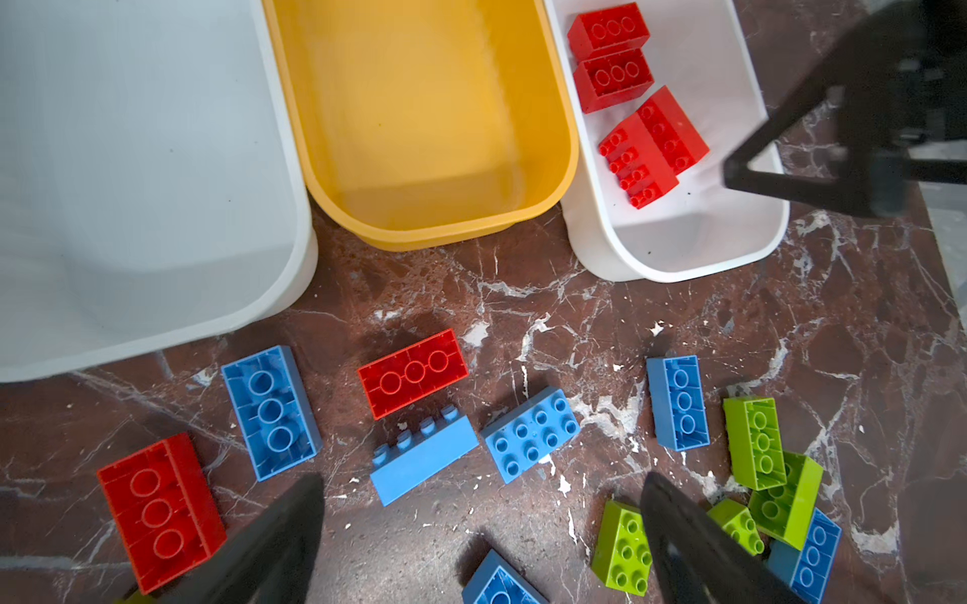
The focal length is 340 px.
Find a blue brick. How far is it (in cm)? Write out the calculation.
Pixel: (270, 401)
Endpoints: (253, 355), (292, 466)
Apparent size = √((292 − 253)² + (466 − 355)²) = 118 px
Real size ≈ 6.5 cm
Distance = focal length × real size ÷ apparent size = 340 × 6.5 ÷ 118 = 18.7 cm
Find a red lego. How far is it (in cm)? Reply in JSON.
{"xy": [156, 489], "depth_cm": 18.1}
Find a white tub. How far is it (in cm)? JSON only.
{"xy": [706, 229], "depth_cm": 30.3}
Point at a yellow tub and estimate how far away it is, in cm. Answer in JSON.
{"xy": [428, 101], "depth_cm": 26.1}
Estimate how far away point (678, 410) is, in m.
0.265
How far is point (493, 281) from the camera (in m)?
0.260
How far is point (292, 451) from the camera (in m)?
0.202
